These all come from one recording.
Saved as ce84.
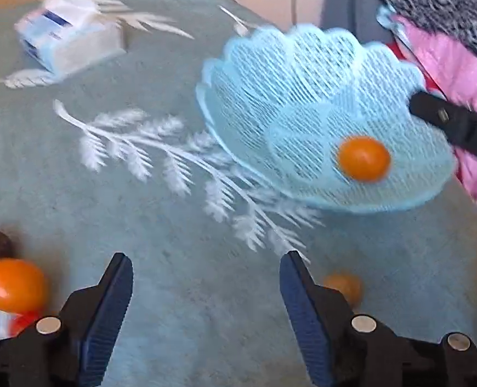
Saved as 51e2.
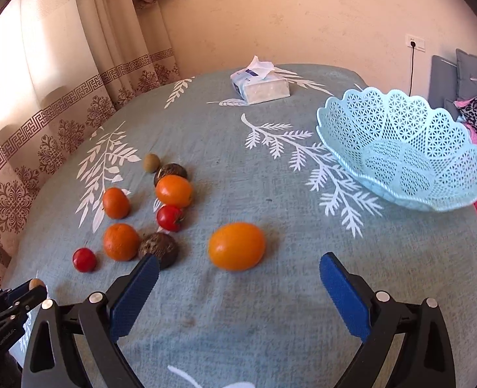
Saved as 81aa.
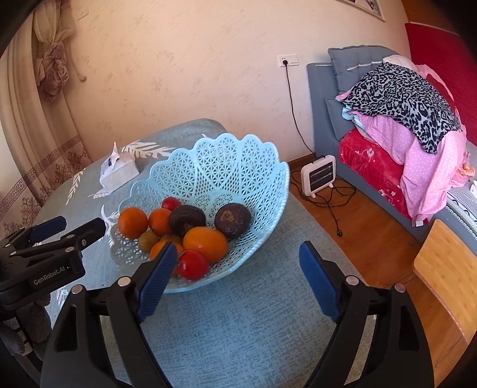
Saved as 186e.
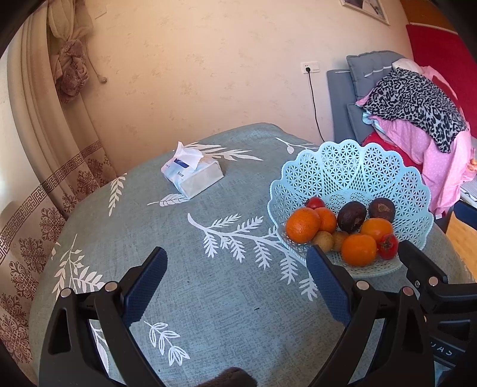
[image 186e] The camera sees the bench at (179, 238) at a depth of 27.7cm.
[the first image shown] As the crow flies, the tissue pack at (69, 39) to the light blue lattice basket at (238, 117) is 20.2cm.
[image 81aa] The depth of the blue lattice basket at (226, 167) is 25.6cm.
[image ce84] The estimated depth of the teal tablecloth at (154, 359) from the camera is 17.0cm.
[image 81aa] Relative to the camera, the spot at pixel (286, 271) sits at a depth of 14.8cm.
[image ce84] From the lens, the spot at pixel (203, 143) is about 28.4cm away.
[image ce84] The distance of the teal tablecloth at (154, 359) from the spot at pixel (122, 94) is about 25.0cm.
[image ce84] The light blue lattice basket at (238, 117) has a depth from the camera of 28.1cm.
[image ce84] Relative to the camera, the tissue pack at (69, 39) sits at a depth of 29.7cm.
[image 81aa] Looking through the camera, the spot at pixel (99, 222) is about 13.4cm away.
